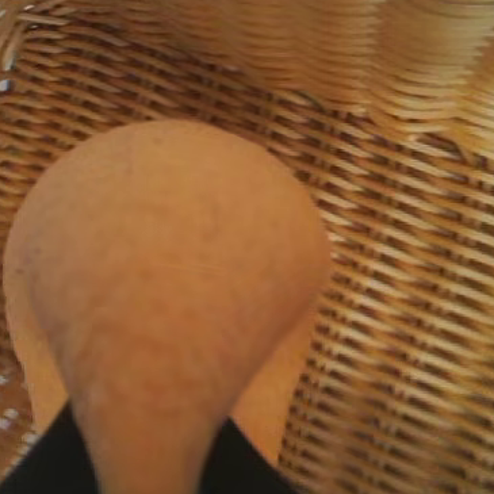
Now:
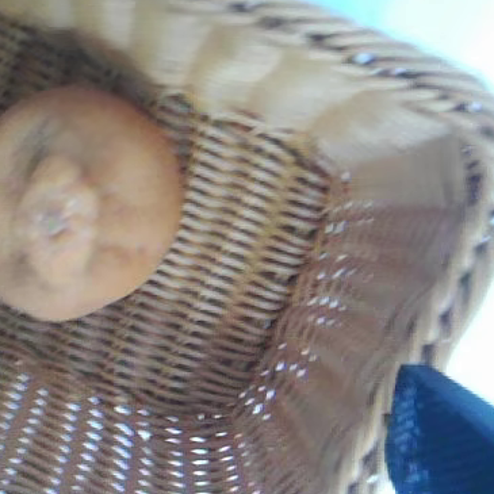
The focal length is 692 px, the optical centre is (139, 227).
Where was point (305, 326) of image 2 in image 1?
out of view
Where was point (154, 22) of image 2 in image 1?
[412, 15]
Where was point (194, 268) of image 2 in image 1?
[474, 381]
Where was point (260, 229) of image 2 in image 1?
out of view
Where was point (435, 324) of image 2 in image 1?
out of view
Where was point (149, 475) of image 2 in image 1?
out of view
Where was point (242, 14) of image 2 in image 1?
out of view
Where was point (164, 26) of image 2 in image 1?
[427, 20]
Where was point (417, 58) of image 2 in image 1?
out of view
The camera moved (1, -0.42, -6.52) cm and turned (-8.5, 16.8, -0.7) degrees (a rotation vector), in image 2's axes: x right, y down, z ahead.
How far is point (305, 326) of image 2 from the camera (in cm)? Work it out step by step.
Same point in image 1: out of view, so can't triangulate
Estimated depth ≈ 27.4 cm
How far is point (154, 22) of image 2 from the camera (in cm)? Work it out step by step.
Same point in image 1: (412, 15)
Lens distortion: small
With the camera's turn undone = (412, 15) rotated by (8.5, -16.8, 0.7) degrees = (208, -82)
Disparity in y = -82 - 22 = -104 px
Pixels from centre = -82 - 227 = -309 px
Depth = (focal length × move down - pixels from centre × move ahead) / disparity = (692 × (-0.42) - (-309) × (-6.52)) / (-104) = (-290.64 - 2014.68) / (-104) = -2305.32 / (-104) = 22.2 cm
